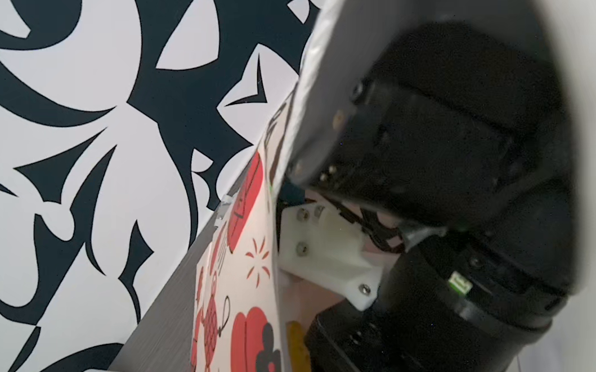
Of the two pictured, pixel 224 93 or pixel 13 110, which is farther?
pixel 224 93

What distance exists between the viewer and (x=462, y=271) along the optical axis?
0.134 meters

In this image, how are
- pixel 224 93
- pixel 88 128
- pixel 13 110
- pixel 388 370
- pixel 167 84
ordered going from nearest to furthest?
pixel 388 370 < pixel 13 110 < pixel 88 128 < pixel 167 84 < pixel 224 93

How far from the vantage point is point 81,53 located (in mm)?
441

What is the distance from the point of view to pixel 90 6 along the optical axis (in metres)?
0.431

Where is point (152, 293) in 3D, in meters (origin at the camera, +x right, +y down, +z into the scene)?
(-0.240, 0.166, 0.606)

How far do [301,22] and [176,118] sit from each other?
0.224m

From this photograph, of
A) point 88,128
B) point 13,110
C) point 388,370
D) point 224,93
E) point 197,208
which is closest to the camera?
point 388,370

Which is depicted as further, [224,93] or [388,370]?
[224,93]

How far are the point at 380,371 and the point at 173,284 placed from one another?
0.475 metres

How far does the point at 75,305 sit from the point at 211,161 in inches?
11.38

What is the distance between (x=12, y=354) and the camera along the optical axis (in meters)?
0.523

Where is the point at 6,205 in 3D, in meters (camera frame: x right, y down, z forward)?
(-0.362, 0.024, 0.454)

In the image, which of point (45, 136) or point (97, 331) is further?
point (97, 331)

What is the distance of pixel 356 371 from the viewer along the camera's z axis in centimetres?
13.9

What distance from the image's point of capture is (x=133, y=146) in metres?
0.509

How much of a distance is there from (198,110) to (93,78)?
5.35 inches

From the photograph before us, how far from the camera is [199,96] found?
531 mm

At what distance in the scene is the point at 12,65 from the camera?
1.344ft

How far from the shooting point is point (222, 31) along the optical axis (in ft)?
1.691

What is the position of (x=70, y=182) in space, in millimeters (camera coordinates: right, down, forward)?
(-297, -3, 484)

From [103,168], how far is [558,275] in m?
0.514

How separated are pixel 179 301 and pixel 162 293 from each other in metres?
0.052
